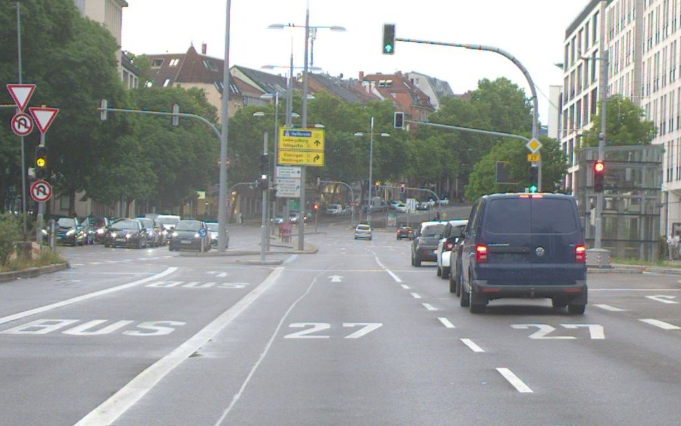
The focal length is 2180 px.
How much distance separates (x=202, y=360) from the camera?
75.0 feet

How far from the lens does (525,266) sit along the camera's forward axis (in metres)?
34.9

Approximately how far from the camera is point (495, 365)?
22263mm

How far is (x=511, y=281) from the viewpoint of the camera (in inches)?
1375

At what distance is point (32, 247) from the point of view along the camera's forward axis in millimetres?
57833

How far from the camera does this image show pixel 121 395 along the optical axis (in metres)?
18.4

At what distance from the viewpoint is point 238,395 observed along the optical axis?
18.7m

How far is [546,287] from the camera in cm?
3487

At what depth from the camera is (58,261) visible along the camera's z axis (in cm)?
5561
